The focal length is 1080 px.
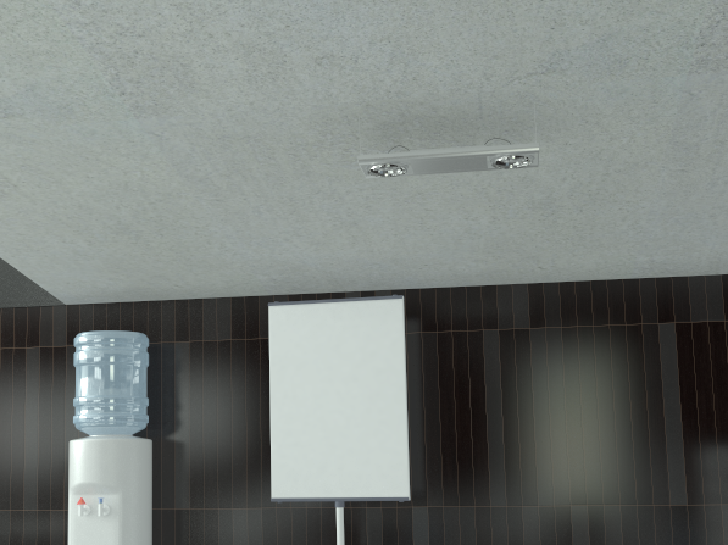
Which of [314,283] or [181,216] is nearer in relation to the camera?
[181,216]

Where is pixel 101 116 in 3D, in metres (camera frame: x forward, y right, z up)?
(3.74, -0.91, 0.54)

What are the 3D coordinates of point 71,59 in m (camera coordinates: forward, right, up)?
(3.38, -0.92, 0.67)

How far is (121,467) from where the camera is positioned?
5.14 m

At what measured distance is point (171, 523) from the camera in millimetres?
5502

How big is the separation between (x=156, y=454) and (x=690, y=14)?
3.55 metres

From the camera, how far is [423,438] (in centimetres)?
540

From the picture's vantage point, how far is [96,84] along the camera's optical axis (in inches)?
139

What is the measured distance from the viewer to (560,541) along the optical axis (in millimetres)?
5225

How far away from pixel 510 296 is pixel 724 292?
102 centimetres

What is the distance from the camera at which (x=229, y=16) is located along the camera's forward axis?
3.18m

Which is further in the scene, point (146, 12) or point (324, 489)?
point (324, 489)

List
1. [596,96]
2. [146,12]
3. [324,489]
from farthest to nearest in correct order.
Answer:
[324,489] → [596,96] → [146,12]

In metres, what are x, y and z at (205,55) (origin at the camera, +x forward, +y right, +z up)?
(3.38, -0.49, 0.67)

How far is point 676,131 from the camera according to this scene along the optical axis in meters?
3.89

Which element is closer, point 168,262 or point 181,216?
point 181,216

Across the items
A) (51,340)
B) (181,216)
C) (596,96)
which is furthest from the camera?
(51,340)

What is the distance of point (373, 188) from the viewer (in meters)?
4.34

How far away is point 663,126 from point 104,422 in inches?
116

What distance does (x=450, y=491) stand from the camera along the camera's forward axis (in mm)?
5334

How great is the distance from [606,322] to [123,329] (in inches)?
98.5

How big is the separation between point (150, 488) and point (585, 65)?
305 centimetres

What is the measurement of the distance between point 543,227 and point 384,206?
2.40ft
